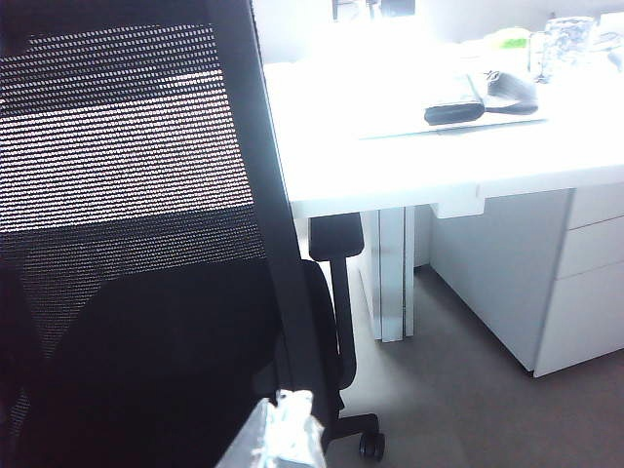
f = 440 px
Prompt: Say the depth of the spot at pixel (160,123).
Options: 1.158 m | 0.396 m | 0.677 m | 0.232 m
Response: 0.396 m

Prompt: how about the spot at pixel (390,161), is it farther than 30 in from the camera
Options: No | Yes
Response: No

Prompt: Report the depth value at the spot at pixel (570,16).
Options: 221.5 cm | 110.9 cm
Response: 110.9 cm

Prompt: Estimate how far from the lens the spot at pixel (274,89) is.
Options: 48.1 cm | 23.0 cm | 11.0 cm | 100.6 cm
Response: 100.6 cm

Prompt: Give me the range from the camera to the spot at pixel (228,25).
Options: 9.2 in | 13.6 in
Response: 13.6 in

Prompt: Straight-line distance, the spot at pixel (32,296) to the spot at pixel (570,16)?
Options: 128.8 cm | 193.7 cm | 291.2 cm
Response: 128.8 cm

